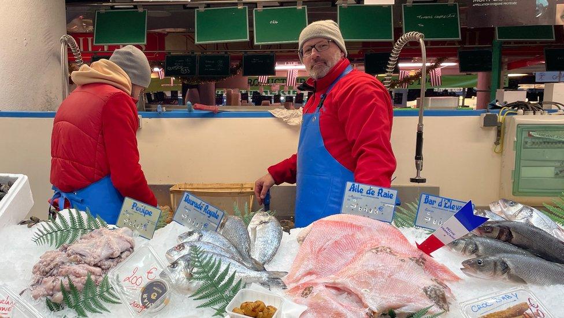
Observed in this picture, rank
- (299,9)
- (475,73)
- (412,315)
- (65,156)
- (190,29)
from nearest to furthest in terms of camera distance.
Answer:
(412,315) < (65,156) < (299,9) < (190,29) < (475,73)

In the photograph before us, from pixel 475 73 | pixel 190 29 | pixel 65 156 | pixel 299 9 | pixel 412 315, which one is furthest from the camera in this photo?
pixel 475 73

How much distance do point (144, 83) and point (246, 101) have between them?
26.3ft

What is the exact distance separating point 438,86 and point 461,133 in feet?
20.4

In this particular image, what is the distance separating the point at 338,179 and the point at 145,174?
2687mm

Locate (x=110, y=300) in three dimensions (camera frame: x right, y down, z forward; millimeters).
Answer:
(-445, 368, 1024)

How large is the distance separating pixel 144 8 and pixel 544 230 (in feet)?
17.4

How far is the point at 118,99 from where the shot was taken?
211 cm

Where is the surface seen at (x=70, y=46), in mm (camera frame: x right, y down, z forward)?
(-1966, -1043, 3668)

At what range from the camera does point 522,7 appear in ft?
13.7

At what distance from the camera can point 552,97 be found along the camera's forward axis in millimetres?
4250

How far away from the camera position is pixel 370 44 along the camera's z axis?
1003 cm

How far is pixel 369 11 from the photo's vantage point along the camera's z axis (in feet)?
16.4

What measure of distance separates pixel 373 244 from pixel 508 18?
4100 mm

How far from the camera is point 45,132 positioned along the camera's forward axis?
3.90 m

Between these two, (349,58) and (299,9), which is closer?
(299,9)

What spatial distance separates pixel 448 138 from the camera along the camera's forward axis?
159 inches

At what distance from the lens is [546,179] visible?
3.58 m

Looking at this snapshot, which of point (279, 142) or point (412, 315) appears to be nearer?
point (412, 315)

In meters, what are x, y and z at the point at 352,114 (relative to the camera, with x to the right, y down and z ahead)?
(0.34, -0.22, 1.91)

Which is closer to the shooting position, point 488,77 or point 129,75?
point 129,75

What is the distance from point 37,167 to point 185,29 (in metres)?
5.39

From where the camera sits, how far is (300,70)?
39.0ft
